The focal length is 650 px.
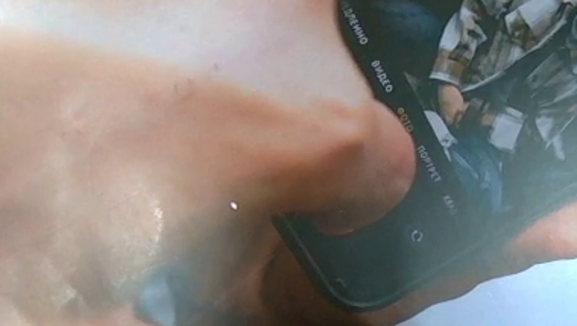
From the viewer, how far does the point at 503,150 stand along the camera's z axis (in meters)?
0.138

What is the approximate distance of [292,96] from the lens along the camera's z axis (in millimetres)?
138

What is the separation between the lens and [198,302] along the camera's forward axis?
0.477ft

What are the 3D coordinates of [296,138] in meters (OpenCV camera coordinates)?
(0.002, -0.005, 0.140)

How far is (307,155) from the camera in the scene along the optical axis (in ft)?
0.459

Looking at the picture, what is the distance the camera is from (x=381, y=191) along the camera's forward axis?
14.0 centimetres

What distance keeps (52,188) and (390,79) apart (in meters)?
0.073

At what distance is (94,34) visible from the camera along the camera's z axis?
138mm

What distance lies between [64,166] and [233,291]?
43 mm

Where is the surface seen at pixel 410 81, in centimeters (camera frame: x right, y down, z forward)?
(2.6, -1.7, 13.7)

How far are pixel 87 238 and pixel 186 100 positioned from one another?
36mm

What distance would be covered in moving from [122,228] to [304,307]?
0.042 metres

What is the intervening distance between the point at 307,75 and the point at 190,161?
30 mm

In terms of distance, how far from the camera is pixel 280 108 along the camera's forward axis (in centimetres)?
13.9

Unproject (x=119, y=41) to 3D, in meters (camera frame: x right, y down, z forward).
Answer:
(-0.032, -0.023, 0.138)

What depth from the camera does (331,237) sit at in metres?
0.142

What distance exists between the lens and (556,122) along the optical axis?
0.137 meters

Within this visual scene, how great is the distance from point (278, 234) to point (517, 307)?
0.057 m
